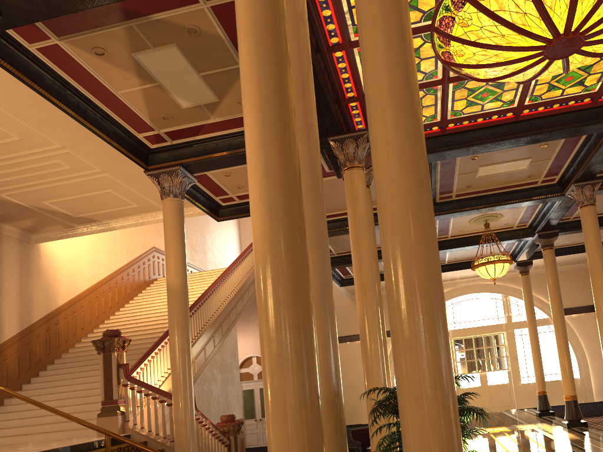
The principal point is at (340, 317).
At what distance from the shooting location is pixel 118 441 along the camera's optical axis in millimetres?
8114

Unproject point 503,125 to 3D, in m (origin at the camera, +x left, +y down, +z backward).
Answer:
(-2.79, -3.37, -8.99)

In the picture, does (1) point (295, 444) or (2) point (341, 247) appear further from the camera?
(2) point (341, 247)

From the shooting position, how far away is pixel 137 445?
6.30 meters

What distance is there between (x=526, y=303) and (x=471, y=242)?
463 centimetres

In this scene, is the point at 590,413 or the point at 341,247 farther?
the point at 590,413

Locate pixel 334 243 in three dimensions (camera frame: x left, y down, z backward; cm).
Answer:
(25, -223, -1555)

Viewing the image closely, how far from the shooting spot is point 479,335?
24.0 meters

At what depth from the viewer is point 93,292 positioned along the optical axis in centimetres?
1436

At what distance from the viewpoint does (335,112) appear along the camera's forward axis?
7603 millimetres

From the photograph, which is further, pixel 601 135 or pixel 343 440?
pixel 601 135

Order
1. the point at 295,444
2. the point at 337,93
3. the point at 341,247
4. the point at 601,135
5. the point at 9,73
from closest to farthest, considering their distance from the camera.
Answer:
the point at 295,444, the point at 9,73, the point at 337,93, the point at 601,135, the point at 341,247

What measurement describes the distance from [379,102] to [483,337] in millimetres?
21871

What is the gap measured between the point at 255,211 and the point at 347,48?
425 cm

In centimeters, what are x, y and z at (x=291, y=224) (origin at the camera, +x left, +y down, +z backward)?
(33, -58, -321)

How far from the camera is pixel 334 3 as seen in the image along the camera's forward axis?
5692mm

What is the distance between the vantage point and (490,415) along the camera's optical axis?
21464 mm

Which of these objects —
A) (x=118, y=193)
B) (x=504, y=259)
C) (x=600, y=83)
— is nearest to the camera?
(x=600, y=83)

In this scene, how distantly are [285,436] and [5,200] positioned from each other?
1014 centimetres

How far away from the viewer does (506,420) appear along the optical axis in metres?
18.9

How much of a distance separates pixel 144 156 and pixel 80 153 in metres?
1.15

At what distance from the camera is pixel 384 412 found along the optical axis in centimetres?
347

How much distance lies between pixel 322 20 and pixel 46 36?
313cm
